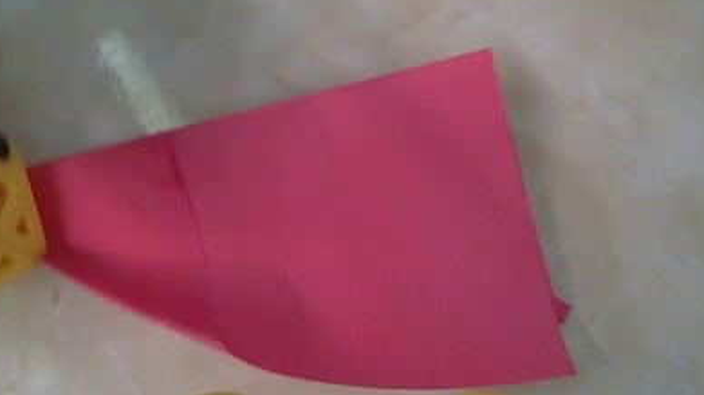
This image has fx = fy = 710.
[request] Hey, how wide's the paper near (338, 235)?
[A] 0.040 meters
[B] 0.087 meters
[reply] B
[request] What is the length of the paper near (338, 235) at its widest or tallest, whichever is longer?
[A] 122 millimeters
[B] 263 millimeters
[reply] A
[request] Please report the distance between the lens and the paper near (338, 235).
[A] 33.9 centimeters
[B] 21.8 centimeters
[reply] B
